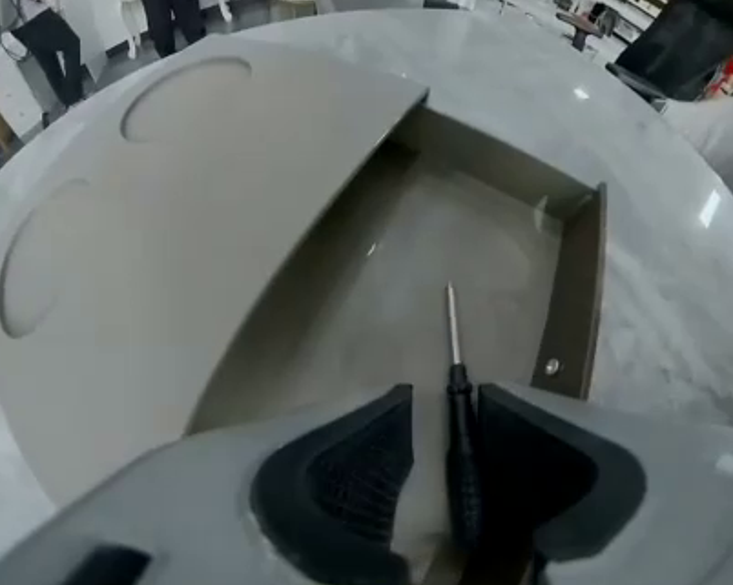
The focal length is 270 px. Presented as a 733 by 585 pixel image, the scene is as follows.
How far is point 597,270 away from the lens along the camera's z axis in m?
0.087

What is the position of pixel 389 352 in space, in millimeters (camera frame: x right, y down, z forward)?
(9, 25, 116)

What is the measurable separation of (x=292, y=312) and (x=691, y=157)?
0.461m

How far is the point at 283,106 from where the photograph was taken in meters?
0.113

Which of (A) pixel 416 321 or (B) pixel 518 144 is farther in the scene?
(B) pixel 518 144

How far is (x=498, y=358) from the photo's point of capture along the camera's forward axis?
0.112m

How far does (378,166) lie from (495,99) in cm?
14.6

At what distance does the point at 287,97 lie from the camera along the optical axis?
0.116 metres

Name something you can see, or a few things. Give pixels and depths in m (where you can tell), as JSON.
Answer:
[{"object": "box", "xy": [575, 288], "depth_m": 0.099}, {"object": "screwdriver", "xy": [458, 454]}]

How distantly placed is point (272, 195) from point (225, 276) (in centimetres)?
3.2

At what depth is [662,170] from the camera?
153 millimetres

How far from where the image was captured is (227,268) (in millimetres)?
88

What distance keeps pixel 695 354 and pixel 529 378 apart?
5.43 inches

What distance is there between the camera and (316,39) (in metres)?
0.230

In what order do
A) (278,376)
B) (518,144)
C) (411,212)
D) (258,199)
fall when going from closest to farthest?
(258,199) < (278,376) < (411,212) < (518,144)

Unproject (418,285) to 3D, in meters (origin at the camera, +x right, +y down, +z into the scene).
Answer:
(0.023, -0.003, 0.125)

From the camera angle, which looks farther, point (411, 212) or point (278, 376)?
point (411, 212)

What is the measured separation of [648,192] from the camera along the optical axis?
14.5cm
